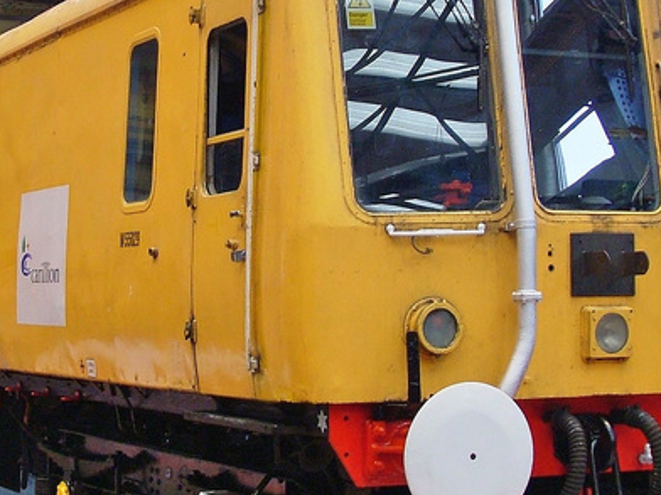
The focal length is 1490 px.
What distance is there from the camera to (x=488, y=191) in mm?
5888

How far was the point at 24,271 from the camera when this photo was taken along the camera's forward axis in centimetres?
834

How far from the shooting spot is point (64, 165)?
7.82 metres

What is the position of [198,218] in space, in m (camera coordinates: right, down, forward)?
(-0.56, -0.13, 6.33)

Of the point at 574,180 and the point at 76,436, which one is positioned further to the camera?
the point at 76,436

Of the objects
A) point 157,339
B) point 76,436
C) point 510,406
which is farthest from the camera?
point 76,436

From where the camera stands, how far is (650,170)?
20.2 ft

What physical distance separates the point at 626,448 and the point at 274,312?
161 cm

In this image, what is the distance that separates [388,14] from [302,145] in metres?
0.68

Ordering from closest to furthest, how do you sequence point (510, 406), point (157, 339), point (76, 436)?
1. point (510, 406)
2. point (157, 339)
3. point (76, 436)

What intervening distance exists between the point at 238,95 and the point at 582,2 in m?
1.47

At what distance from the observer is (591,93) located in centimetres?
616

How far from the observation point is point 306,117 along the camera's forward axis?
18.7ft

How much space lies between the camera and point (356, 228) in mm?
5628

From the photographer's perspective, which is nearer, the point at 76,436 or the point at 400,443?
the point at 400,443

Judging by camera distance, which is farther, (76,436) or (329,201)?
(76,436)

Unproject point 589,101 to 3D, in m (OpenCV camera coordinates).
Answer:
(1.06, -0.60, 6.14)

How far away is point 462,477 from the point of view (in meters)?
5.33

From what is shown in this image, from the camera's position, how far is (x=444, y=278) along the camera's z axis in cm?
574

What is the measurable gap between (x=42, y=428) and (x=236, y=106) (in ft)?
12.2

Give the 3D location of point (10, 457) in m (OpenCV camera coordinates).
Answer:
(-2.24, 1.47, 10.43)

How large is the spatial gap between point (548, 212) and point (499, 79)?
56 cm

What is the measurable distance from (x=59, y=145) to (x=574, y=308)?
3.22 metres
